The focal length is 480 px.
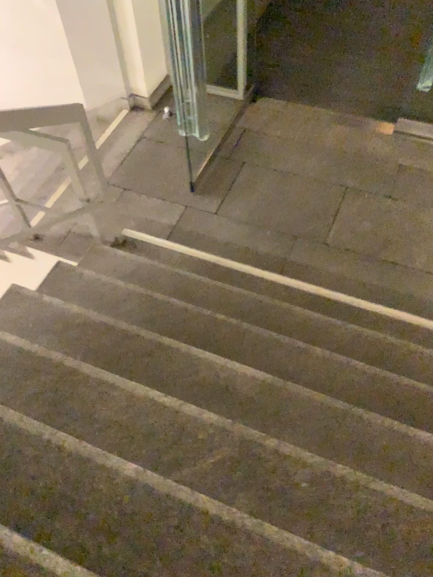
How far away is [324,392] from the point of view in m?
2.01

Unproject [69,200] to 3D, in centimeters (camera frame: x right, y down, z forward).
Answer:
(-104, -59, 345)

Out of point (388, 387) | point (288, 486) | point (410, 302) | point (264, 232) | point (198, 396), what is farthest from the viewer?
point (264, 232)

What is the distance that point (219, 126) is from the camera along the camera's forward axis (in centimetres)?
394

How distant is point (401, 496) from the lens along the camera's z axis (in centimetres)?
151

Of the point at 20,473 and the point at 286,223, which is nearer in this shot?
the point at 20,473

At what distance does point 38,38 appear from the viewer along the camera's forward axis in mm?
3918

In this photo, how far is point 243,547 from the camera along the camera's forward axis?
1.28 m

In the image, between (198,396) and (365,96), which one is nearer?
(198,396)

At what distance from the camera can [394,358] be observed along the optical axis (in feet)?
7.58

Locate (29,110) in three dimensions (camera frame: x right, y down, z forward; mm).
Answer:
(-769, -711, 1991)

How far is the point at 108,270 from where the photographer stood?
267 cm

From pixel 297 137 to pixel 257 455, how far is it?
287 cm

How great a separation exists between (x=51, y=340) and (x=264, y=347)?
3.05 feet

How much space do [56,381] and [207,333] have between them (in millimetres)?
729

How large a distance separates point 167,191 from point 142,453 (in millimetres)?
2277

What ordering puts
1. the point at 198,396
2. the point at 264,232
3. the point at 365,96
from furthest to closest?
the point at 365,96 > the point at 264,232 > the point at 198,396

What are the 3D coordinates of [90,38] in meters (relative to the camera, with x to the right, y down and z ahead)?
(-0.95, -1.85, 3.66)

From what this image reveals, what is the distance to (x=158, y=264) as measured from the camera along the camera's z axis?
2.84m

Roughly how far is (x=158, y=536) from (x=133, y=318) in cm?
111

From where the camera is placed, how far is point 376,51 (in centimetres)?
448

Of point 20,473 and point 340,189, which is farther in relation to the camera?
point 340,189

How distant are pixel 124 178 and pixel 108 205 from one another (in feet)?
1.17
